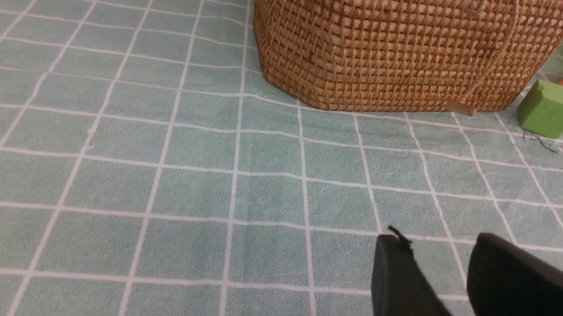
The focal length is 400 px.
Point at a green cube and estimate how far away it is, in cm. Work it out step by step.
Pixel: (542, 107)
Opposite edges: (540, 79), (540, 135)
Size in the image = 135 − 79 = 56 px
Physical size ≈ 5.1 cm
Distance = focal length × physical size / size in the image = 400 × 5.1 / 56 = 36.4 cm
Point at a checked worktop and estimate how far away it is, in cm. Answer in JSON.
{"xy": [176, 175], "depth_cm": 25.3}
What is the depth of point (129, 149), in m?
0.261
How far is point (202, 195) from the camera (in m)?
0.246
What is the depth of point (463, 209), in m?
0.284
